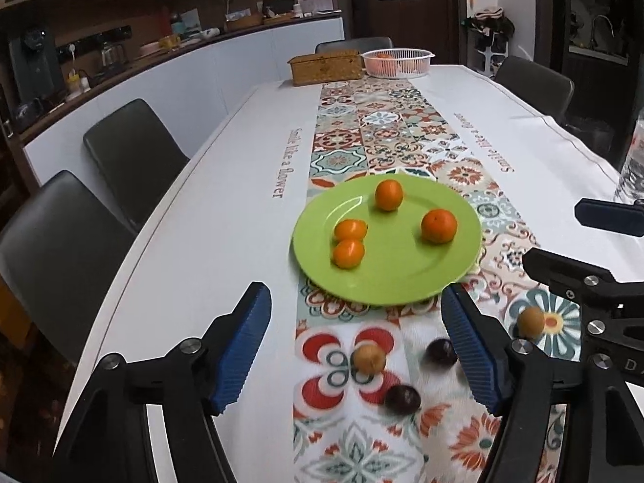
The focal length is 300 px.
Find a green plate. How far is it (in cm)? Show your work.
Location: (401, 268)
Edge pixels: (292, 240), (481, 240)
Size in the image = 481 - 292 = 189 px
True size ≈ 21.4 cm
Distance = focal length · true size / size in the image = 300 · 21.4 / 189 = 34.0 cm
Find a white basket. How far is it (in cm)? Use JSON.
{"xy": [398, 63], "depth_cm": 91.8}
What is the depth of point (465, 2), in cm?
181.3
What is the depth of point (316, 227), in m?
0.364
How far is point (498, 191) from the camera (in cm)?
41.4
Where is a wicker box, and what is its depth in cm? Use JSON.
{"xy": [336, 65], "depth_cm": 97.5}
